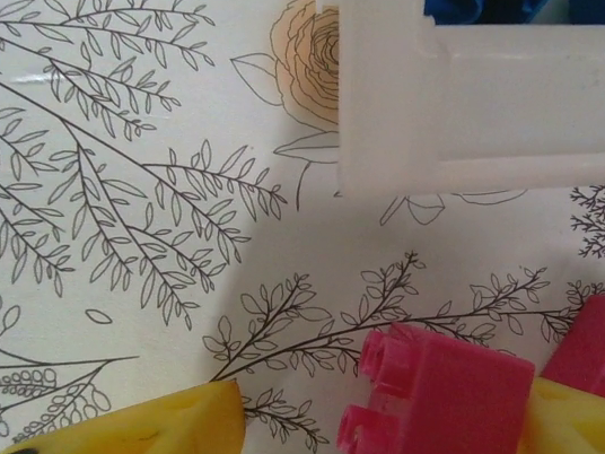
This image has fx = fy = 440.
Which thirds line could the pink lego at (x=444, y=418) reach without crossing the centre of the frame: left or right?
right
Were the white container at (x=500, y=113) exchanged with an item placed at the very middle of the picture, in which direction, right or left, would the item be carried?
right
